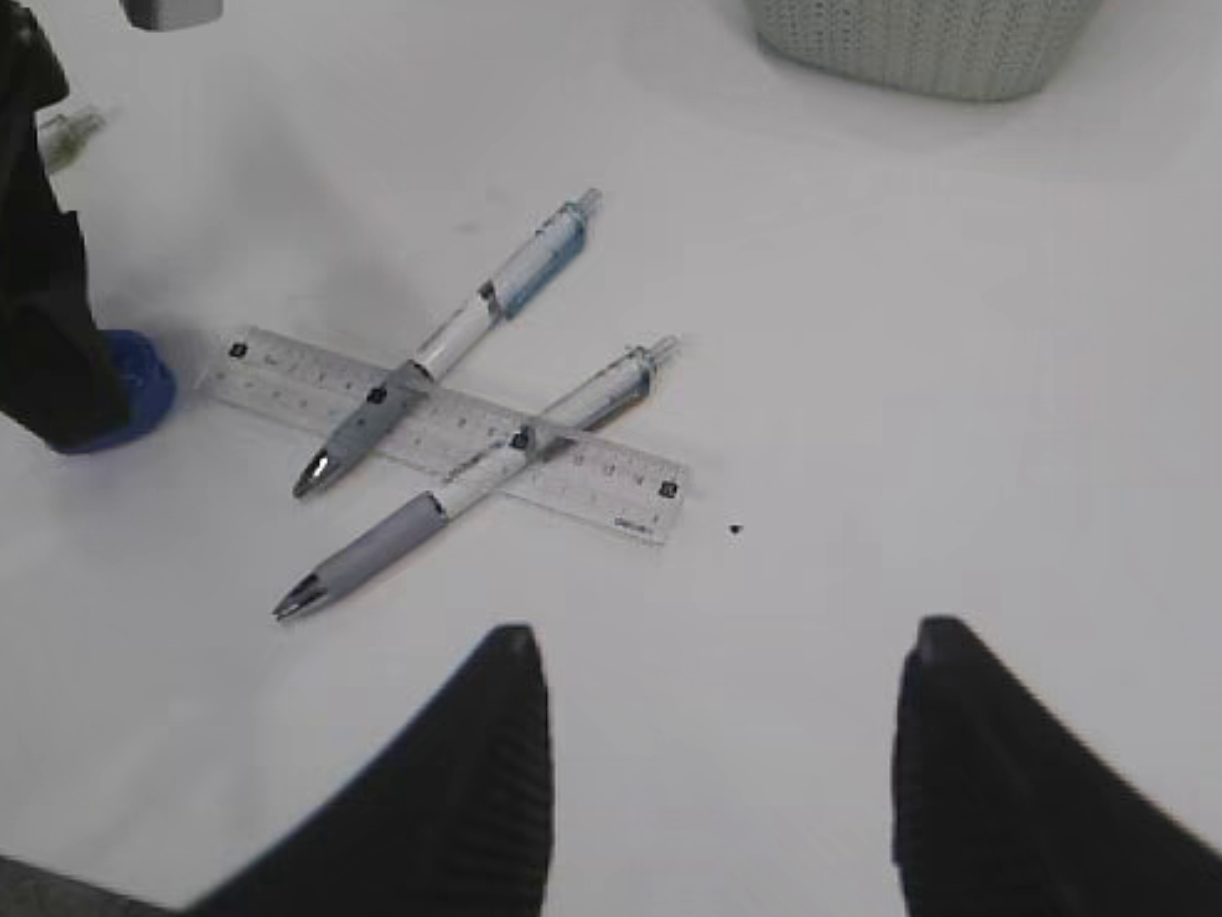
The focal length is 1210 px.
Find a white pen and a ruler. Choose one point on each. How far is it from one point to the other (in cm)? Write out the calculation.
White pen: at (556, 244), depth ≈ 42.7 cm
Ruler: at (615, 487), depth ≈ 37.4 cm
Gap in the image plane ≈ 8.6 cm
Depth gap = 42.7 - 37.4 = 5.3 cm
Distance = √(gap in the image plane² + depth gap²) = √(8.6² + 5.3²) = 10.1 cm
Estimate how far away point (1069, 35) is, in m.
0.441
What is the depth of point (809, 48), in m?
0.469
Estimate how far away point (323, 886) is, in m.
0.074
